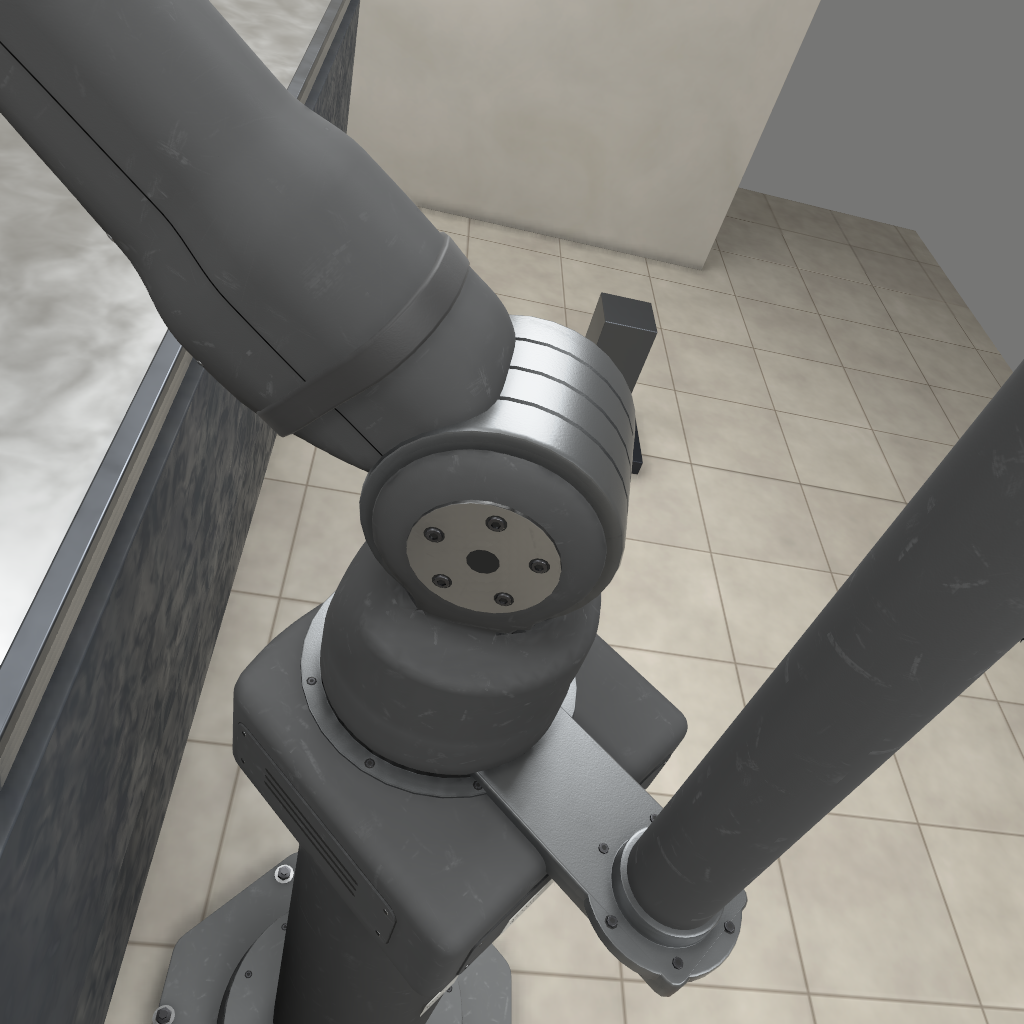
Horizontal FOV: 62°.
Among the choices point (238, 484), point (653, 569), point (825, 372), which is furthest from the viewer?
point (825, 372)

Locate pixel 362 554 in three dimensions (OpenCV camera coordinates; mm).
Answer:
(-86, 24, 492)

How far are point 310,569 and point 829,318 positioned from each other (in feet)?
6.74

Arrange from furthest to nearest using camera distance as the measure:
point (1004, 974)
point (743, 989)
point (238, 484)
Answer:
point (1004, 974)
point (743, 989)
point (238, 484)

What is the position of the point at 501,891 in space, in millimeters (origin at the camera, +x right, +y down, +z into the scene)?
(-5, 199, 450)

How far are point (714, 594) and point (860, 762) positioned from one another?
156.7cm

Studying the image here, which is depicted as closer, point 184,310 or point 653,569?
point 184,310

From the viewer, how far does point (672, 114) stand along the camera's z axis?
99.78 inches

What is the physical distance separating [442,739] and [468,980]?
0.88m

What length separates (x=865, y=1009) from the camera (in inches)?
51.54

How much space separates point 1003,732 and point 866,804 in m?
0.43

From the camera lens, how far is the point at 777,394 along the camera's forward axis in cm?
247.0

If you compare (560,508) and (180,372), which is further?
(180,372)

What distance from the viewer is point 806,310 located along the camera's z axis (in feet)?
9.45

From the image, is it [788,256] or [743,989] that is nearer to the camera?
[743,989]

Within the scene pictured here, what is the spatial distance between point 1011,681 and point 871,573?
190.6 centimetres

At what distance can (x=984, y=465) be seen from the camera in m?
0.24

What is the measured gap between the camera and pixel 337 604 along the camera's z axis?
1.564 feet

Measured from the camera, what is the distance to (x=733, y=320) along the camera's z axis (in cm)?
271.2

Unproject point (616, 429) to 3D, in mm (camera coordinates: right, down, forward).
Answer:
(48, -38, 393)

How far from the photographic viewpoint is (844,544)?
2071 mm

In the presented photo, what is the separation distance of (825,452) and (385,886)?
2.12 m

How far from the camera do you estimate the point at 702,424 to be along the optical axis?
2.28m
